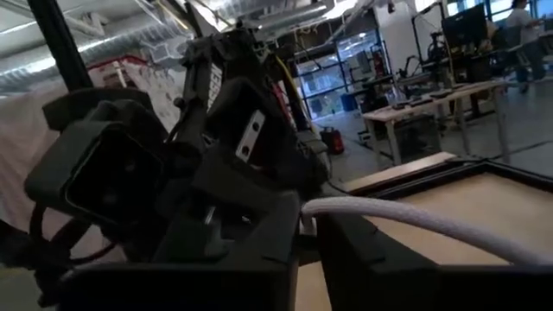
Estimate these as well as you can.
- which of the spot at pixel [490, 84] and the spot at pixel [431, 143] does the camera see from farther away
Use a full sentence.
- For the spot at pixel [490, 84] versus the spot at pixel [431, 143], the deeper object is the spot at pixel [431, 143].
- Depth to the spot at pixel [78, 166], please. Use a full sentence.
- Relative to the camera, the spot at pixel [78, 166] sits at a depth of 13cm.
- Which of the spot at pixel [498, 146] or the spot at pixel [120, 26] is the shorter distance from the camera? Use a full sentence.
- The nearer to the camera, of the spot at pixel [498, 146] and the spot at pixel [120, 26], is the spot at pixel [498, 146].
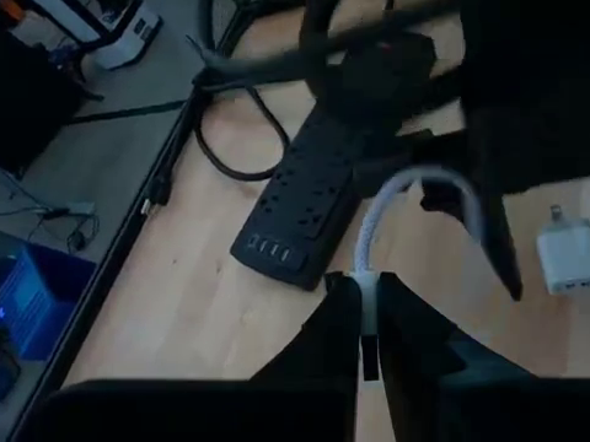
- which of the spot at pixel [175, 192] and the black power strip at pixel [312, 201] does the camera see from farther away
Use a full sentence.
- For the spot at pixel [175, 192] versus the black power strip at pixel [312, 201], the deeper object is the spot at pixel [175, 192].
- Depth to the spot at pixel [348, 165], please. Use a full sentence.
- Relative to the camera, the spot at pixel [348, 165] sits at a depth of 36cm.
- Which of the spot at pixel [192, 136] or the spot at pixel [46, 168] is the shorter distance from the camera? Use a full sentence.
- The nearer to the camera, of the spot at pixel [192, 136] and the spot at pixel [46, 168], is the spot at pixel [192, 136].
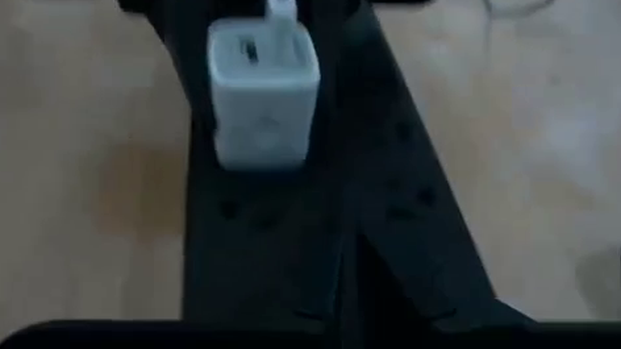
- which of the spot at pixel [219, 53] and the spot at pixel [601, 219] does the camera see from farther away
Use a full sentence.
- For the spot at pixel [219, 53] versus the spot at pixel [601, 219], the deeper object is the spot at pixel [601, 219].
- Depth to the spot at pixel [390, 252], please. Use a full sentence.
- Relative to the camera, the spot at pixel [390, 252] sits at a depth of 8cm.
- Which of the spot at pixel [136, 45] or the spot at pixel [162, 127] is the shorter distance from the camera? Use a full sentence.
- The nearer to the camera, of the spot at pixel [136, 45] and the spot at pixel [162, 127], is the spot at pixel [162, 127].
